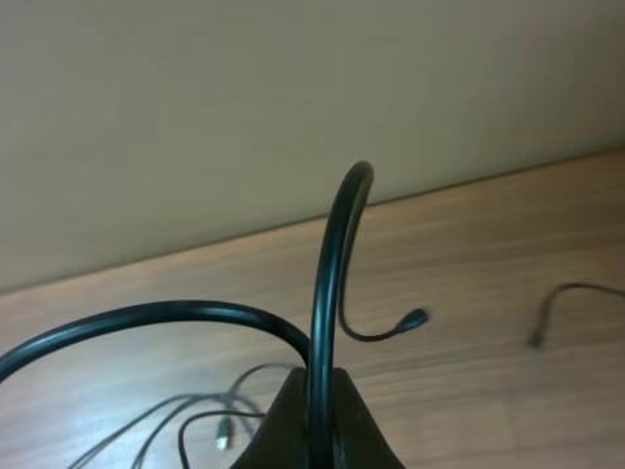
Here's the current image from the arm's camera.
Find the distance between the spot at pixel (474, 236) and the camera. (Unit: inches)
22.3 in.
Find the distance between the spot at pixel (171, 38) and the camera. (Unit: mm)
372 mm.
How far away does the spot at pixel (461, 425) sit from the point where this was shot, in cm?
46.3 cm.
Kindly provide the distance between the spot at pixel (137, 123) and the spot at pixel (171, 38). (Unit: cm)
10.9 cm.
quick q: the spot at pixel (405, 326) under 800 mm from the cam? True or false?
True.
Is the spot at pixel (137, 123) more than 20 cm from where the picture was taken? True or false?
True.
